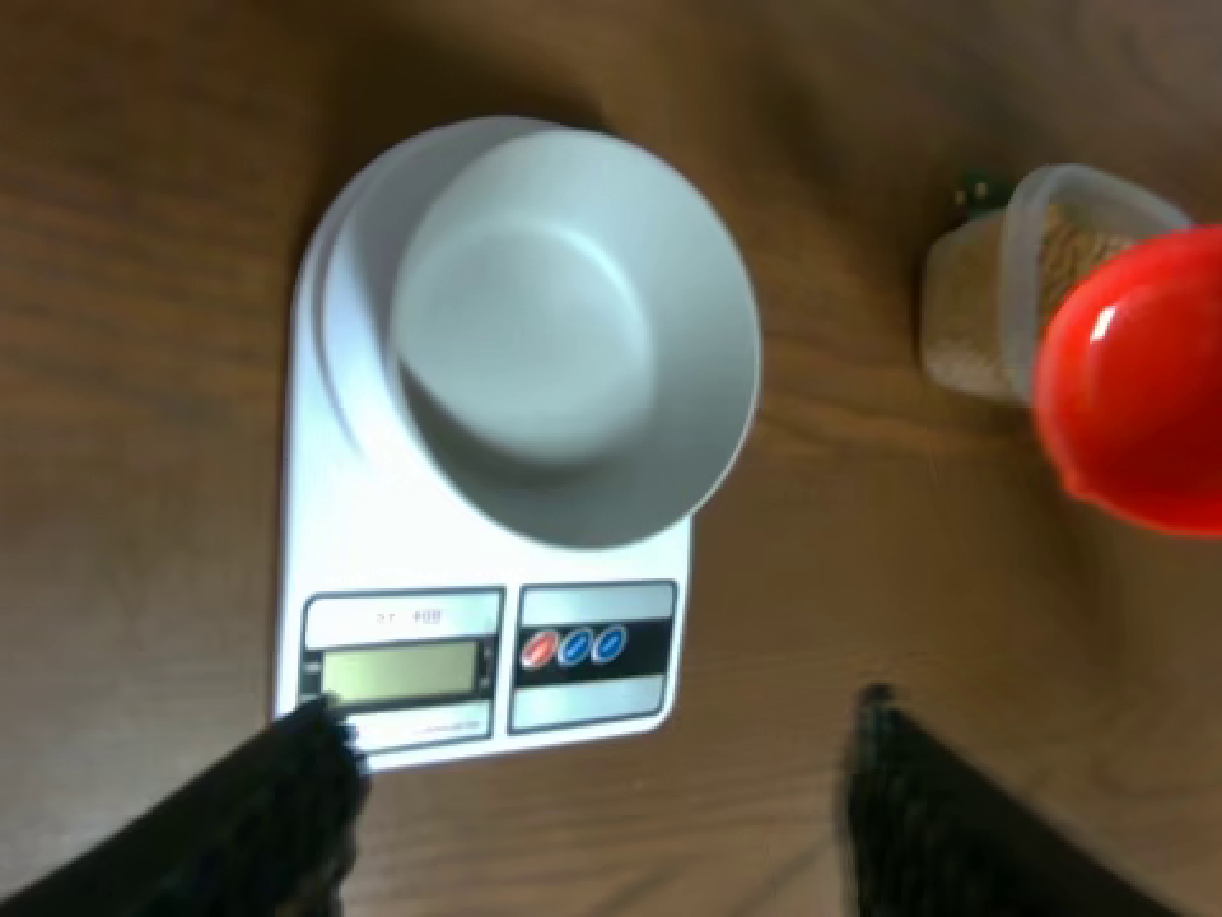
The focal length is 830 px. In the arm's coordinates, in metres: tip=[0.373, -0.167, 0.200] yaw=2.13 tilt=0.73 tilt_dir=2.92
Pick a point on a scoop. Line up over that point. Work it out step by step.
Scoop: pixel (1218, 380)
Where the gripper would land: (282, 585)
Gap right in the picture ≈ 0.160 m
Gap up in the picture ≈ 0.056 m
Picture right, in the arm's axes = (cos(yaw), sin(yaw)) = (cos(2.13), sin(2.13)) = (-0.531, 0.848)
Picture up, in the arm's axes = (-sin(yaw), cos(yaw)) = (-0.848, -0.531)
Move = gap right · picture right + gap up · picture up = 0.160 · (-0.531, 0.848) + 0.056 · (-0.848, -0.531) = (-0.132, 0.106) m
Goal = tip + move = (0.373, -0.167) + (-0.132, 0.106) = (0.241, -0.061) m
Length of the move = √((-0.132)² + 0.106²) = 0.169 m
Lined up before the move (within 0.02 m)? 0.169 ≥ 0.02, so no
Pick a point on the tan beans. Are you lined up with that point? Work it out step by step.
Tan beans: pixel (1073, 245)
Where the gripper would land: (282, 585)
Gap right in the picture ≈ 0.356 m
Gap up in the picture ≈ 0.151 m
Picture right, in the arm's axes = (cos(yaw), sin(yaw)) = (cos(2.13), sin(2.13)) = (-0.531, 0.848)
Picture up, in the arm's axes = (-sin(yaw), cos(yaw)) = (-0.848, -0.531)
Move = gap right · picture right + gap up · picture up = 0.356 · (-0.531, 0.848) + 0.151 · (-0.848, -0.531) = (-0.317, 0.222) m
Goal = tip + move = (0.373, -0.167) + (-0.317, 0.222) = (0.056, 0.055) m
Length of the move = √((-0.317)² + 0.222²) = 0.387 m
Lined up (within 0.02 m)? 0.387 ≥ 0.02, so no
